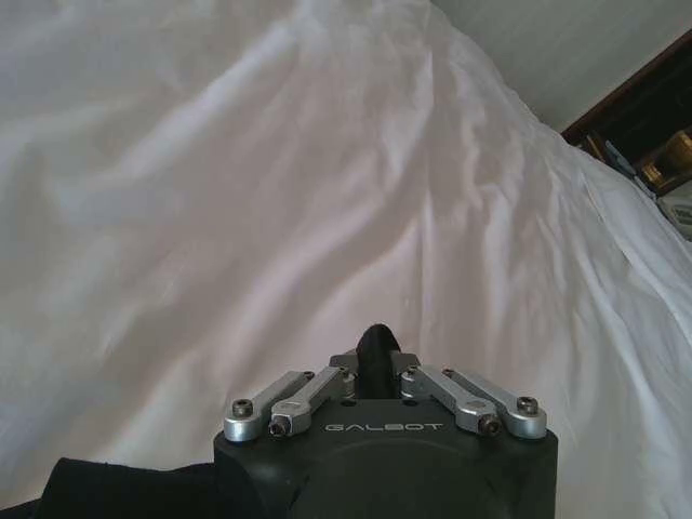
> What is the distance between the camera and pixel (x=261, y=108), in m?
~0.334 metres
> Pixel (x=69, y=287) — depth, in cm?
~18.7 centimetres
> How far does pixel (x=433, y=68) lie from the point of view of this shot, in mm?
~713 millimetres
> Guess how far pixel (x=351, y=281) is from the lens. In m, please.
~0.296 metres
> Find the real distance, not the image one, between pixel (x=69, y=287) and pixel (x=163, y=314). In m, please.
~0.042 metres
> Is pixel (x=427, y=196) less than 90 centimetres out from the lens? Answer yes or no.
Yes
